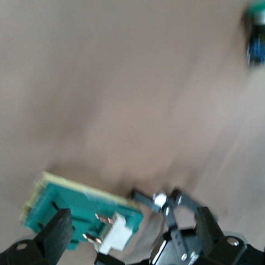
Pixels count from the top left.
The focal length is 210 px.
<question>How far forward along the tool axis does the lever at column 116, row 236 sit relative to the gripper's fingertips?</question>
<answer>5.3 centimeters</answer>
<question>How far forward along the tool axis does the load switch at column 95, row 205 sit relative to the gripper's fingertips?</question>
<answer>4.4 centimeters</answer>
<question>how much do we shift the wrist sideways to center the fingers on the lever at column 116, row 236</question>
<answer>left by 2.3 centimeters</answer>
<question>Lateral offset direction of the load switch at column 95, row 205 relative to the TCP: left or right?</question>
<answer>left</answer>
